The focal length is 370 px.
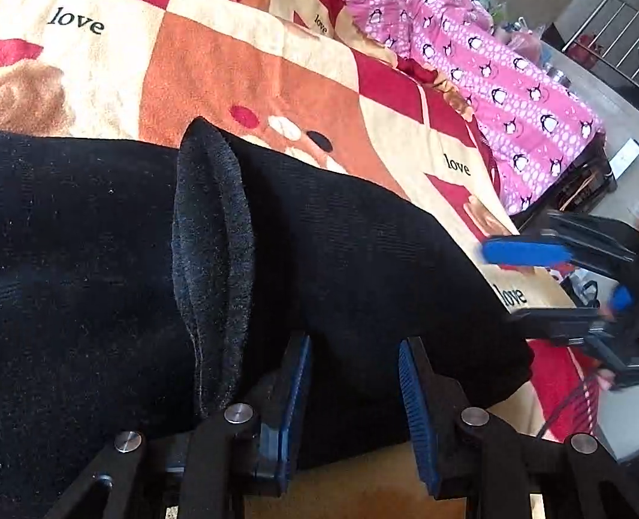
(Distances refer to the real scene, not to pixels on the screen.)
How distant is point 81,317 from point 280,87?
1.015 ft

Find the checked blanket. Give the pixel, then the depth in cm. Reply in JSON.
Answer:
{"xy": [250, 66], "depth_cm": 32.0}

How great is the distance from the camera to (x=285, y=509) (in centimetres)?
9.9

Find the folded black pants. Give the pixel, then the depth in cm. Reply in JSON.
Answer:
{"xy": [59, 288], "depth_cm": 8.9}

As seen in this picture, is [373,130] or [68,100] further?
[373,130]

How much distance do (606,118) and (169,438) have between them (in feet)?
7.041

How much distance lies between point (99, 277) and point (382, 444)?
0.119m

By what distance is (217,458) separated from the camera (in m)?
0.064

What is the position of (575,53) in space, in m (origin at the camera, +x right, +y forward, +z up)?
(1.629, 1.695, 1.362)

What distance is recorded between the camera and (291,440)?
76mm

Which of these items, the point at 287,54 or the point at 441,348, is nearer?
the point at 441,348

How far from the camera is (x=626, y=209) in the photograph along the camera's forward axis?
1343 millimetres

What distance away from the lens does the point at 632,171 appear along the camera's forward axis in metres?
1.281

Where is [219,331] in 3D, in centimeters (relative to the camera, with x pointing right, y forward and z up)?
(-3.1, 10.8, -2.2)

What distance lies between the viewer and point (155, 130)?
0.663ft

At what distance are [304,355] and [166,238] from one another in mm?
63

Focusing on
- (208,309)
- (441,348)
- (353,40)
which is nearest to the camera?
(208,309)

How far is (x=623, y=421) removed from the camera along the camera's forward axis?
4.212ft

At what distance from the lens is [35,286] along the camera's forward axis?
8.4 centimetres
